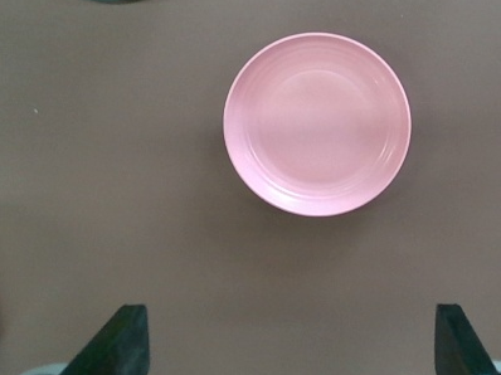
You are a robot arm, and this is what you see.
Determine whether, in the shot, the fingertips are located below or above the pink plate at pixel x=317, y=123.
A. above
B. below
B
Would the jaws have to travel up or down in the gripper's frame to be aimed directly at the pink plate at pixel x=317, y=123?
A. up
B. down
A
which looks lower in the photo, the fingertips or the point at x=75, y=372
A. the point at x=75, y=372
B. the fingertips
A
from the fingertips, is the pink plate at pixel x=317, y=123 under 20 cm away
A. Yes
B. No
B
